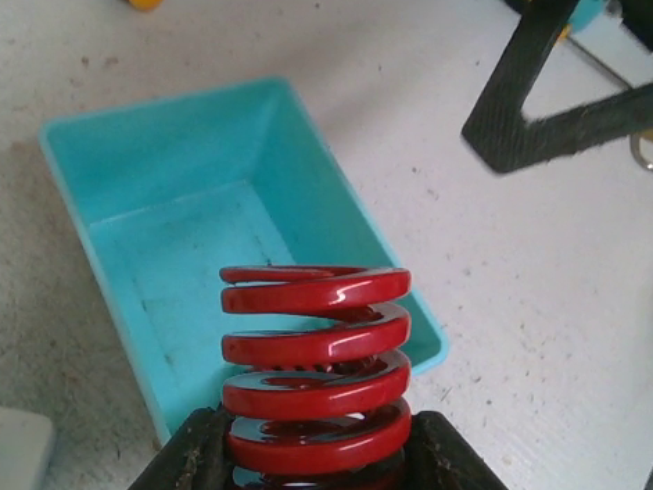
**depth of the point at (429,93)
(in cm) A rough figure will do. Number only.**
38

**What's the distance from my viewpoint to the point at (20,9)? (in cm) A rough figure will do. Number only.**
32

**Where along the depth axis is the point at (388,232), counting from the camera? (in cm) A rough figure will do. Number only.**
31

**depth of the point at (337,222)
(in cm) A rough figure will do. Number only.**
24

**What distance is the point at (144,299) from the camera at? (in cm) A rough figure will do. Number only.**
25

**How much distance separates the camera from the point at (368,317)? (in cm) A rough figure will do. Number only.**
10

